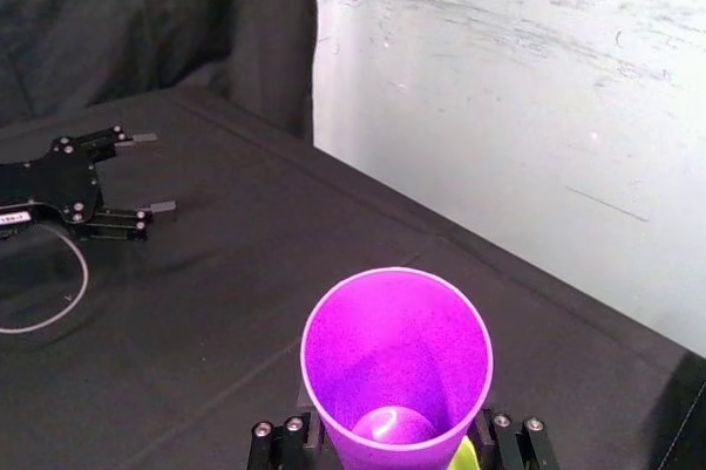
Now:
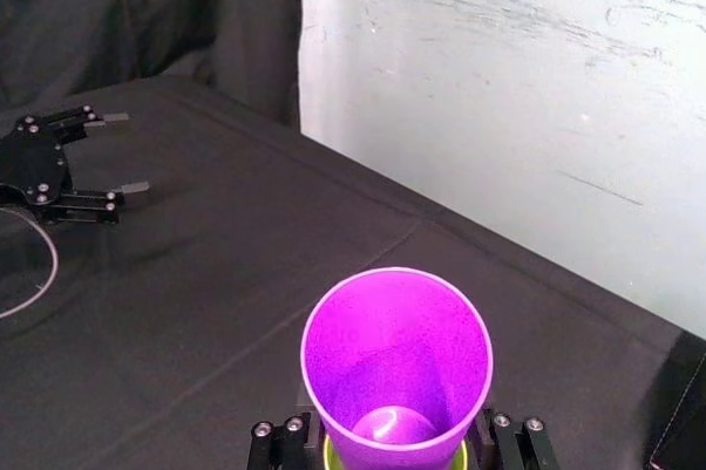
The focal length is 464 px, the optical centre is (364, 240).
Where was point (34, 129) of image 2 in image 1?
[69, 150]
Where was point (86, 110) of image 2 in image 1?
[116, 131]
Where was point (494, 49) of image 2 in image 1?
[505, 67]
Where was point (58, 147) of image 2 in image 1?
[91, 166]
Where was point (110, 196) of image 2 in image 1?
[140, 215]
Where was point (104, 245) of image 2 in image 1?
[128, 257]
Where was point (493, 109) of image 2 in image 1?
[503, 125]
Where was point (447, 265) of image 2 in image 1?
[458, 282]
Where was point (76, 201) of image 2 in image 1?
[109, 219]
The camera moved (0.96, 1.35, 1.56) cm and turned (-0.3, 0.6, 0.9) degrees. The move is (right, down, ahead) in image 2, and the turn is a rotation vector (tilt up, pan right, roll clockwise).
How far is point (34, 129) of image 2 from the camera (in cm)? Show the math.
Match in image 1: (69, 150)
Lens distortion: small
Corrected for the turn = (69, 150) rotated by (0.3, -0.6, -0.9) degrees = (60, 152)
Parallax in x = 60 - 34 = 26 px
Pixels from centre = 60 - 364 = -304 px
Depth = (focal length * move right - pixels from centre * move ahead) / parallax = (464 * 0.96 - (-304) * 1.56) / 26 = (445.44 - (-474.24)) / 26 = 919.68 / 26 = 35.4 cm
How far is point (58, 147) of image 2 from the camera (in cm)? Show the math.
Match in image 1: (91, 166)
Lens distortion: small
Corrected for the turn = (91, 166) rotated by (0.3, -0.6, -0.9) degrees = (83, 167)
Parallax in x = 83 - 58 = 25 px
Pixels from centre = 83 - 364 = -281 px
Depth = (focal length * move right - pixels from centre * move ahead) / parallax = (464 * 0.96 - (-281) * 1.56) / 25 = (445.44 - (-438.36)) / 25 = 883.8 / 25 = 35.4 cm
